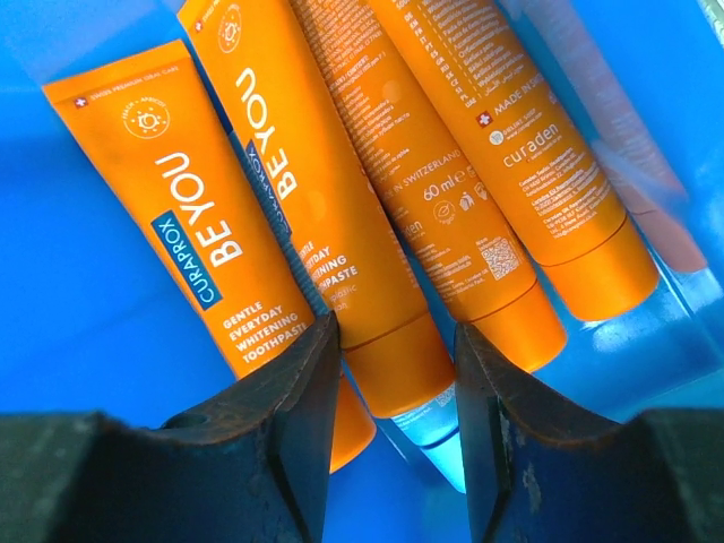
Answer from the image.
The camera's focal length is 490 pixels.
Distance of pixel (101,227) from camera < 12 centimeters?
No
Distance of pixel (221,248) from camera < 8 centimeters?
No
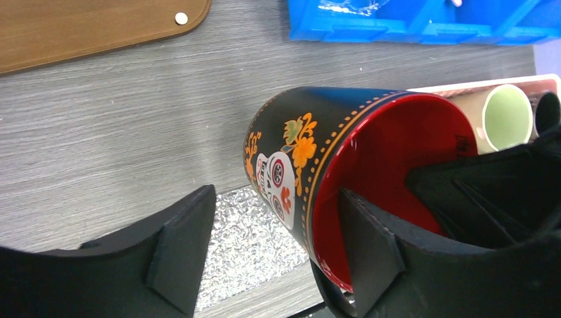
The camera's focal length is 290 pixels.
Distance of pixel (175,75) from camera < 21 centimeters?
No
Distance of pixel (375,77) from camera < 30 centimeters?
No
